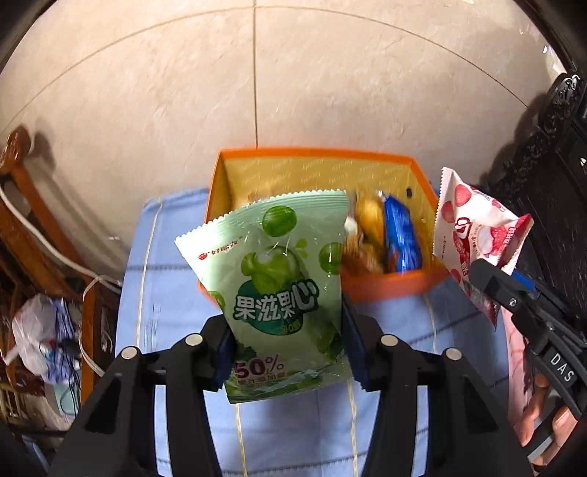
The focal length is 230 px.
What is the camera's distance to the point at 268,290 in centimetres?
8.7

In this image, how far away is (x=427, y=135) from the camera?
30.8cm

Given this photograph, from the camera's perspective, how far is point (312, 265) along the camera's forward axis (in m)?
0.090

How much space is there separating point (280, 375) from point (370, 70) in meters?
0.334

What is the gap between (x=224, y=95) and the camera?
244 millimetres

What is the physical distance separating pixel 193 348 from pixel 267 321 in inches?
1.26

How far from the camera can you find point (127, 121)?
239 mm

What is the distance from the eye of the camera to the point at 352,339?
3.38 inches

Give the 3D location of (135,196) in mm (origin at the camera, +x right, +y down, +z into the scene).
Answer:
(-324, -94, 381)

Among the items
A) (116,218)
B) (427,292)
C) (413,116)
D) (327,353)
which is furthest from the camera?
(116,218)

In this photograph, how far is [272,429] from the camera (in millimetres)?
225

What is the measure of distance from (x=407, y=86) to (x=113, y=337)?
0.864m

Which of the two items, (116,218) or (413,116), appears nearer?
(413,116)

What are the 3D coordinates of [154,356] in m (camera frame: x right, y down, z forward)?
(-0.053, 0.045, 0.068)

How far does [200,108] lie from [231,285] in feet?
0.928

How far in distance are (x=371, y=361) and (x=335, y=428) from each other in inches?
10.60

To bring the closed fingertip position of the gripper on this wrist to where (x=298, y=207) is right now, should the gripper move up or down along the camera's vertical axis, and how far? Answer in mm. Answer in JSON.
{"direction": "up", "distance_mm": 48}

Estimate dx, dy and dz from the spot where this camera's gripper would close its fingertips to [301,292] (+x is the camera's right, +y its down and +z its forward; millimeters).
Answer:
(4, -14, -40)

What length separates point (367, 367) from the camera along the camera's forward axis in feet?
0.219

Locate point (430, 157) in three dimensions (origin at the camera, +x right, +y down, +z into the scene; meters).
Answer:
(0.268, -0.161, 0.351)

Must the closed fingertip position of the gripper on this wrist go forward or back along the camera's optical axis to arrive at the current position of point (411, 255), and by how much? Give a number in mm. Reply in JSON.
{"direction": "forward", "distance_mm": 125}

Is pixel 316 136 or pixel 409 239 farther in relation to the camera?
pixel 316 136

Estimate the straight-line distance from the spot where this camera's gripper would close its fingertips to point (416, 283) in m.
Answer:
0.215

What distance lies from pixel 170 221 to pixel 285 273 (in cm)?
36.3

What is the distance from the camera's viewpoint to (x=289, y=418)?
23.5 cm

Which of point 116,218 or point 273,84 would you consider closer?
point 273,84

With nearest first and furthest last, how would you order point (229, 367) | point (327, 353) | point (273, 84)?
point (229, 367)
point (327, 353)
point (273, 84)
